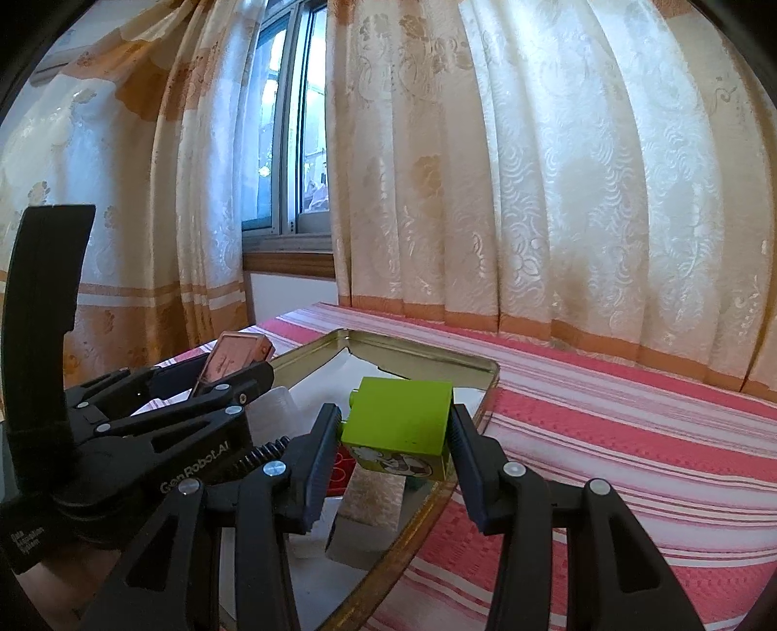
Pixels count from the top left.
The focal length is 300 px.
the lime-green toy brick width (real) (millimeters): 38
depth of the lime-green toy brick (millimeters): 105
the beige block camera distance (millimeters): 108
